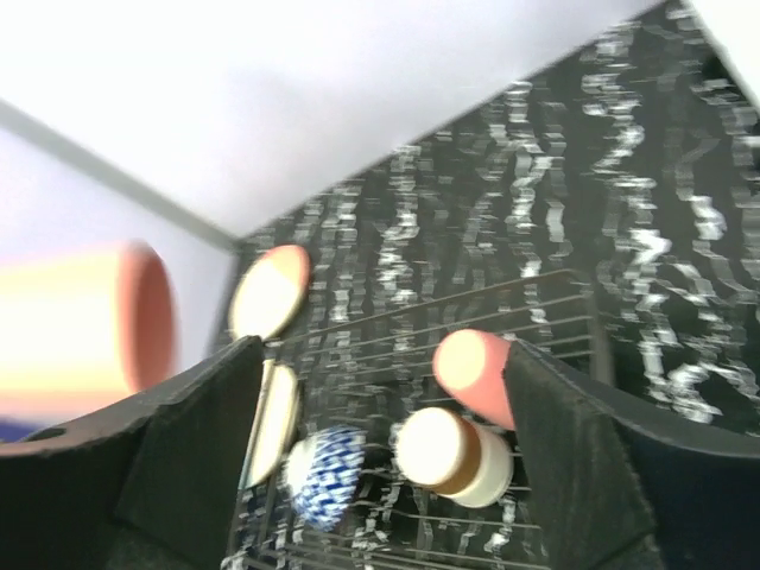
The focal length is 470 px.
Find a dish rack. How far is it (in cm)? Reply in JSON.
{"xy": [365, 368], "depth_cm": 64.8}
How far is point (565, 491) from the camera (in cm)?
10.0
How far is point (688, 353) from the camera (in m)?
0.395
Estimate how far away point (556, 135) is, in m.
0.606
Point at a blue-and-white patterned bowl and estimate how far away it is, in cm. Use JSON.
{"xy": [325, 462], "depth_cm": 47.7}
